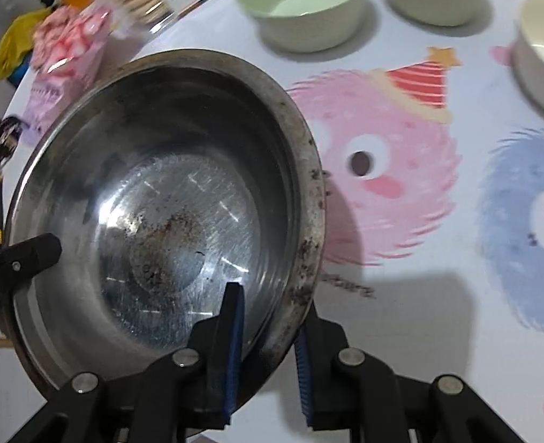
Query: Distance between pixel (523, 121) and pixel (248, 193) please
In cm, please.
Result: 22.9
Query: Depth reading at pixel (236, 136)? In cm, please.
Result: 15.9
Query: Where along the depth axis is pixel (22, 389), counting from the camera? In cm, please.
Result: 102.8
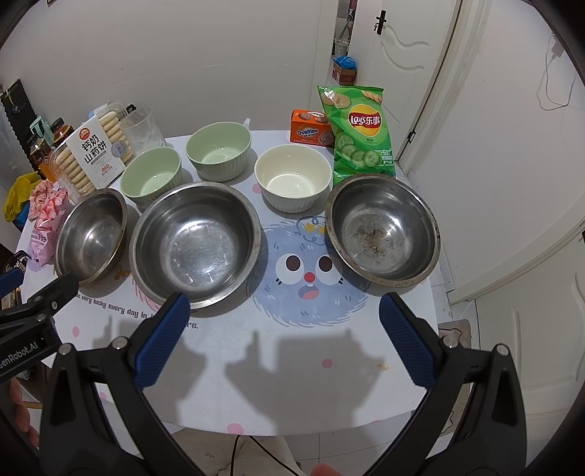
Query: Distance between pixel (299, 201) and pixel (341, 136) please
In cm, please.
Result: 14.5
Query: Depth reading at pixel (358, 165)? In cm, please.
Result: 35.8
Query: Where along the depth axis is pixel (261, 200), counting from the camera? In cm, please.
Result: 37.0
